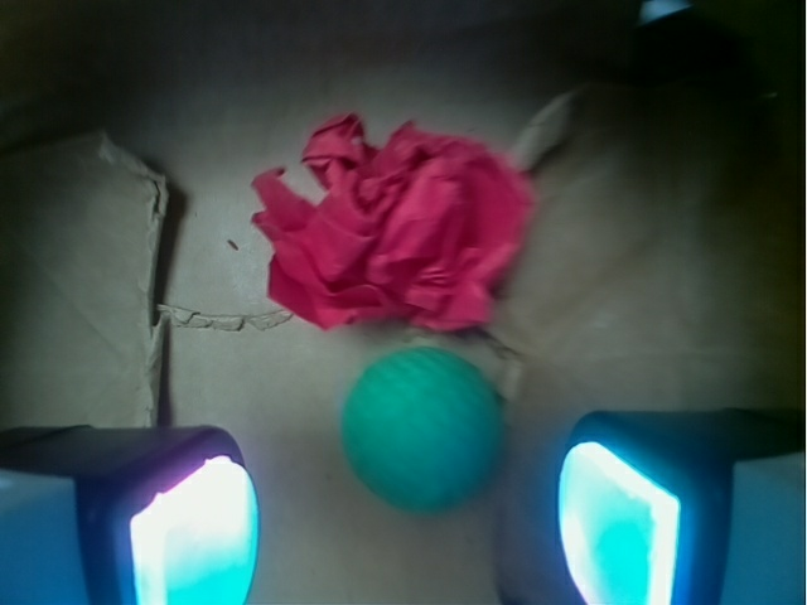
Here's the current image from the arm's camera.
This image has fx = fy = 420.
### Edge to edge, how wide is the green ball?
3.6 cm

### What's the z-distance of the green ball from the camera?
8.7 cm

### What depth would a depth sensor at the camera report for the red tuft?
8.4 cm

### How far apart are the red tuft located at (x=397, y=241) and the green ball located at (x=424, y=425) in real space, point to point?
3.9 cm

